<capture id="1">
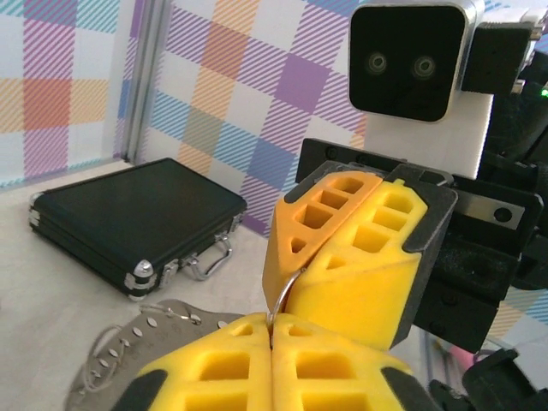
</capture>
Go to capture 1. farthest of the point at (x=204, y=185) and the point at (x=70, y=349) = The point at (x=204, y=185).
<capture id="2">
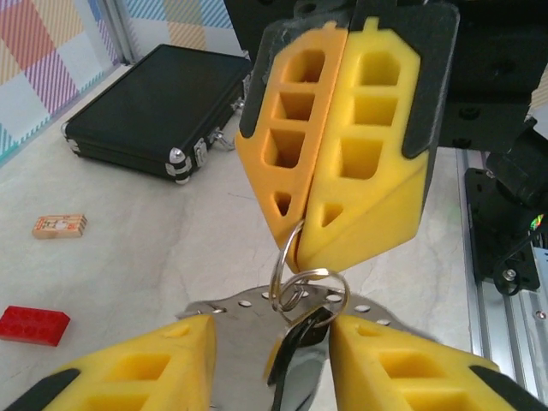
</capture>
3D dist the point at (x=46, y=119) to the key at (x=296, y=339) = 74.0 cm.
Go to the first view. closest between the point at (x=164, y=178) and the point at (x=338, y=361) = The point at (x=338, y=361).
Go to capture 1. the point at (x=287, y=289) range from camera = 8.8 cm.
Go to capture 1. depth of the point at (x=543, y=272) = 20.4 cm.
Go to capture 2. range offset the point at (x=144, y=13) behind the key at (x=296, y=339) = 64.6 cm.
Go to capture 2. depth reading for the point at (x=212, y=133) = 54.2 cm.
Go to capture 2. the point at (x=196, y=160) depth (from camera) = 50.8 cm.
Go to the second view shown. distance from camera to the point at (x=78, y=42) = 68.6 cm.
